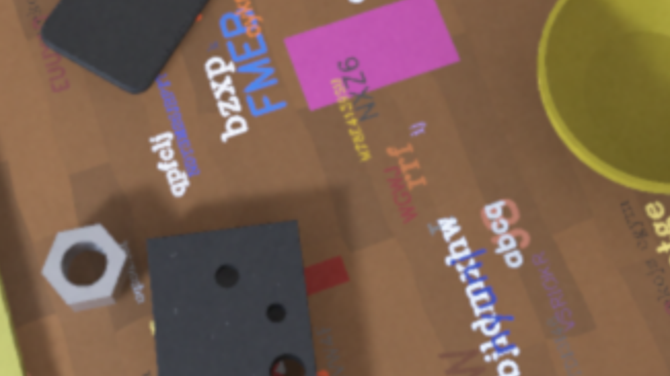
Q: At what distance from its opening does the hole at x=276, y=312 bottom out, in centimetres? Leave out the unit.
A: 1.3
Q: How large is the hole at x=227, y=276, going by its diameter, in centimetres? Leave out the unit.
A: 1.3
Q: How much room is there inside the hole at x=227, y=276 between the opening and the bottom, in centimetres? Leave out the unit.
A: 0.8
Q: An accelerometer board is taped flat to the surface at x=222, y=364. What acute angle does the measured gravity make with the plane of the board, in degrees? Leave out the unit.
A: 90
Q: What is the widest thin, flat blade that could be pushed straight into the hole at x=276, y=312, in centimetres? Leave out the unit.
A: 1.0
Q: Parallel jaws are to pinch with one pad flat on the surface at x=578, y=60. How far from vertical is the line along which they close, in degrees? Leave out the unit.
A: 29
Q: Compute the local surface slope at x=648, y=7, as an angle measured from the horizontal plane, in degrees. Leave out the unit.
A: 35
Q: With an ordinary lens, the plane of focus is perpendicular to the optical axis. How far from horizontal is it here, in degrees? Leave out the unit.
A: 16
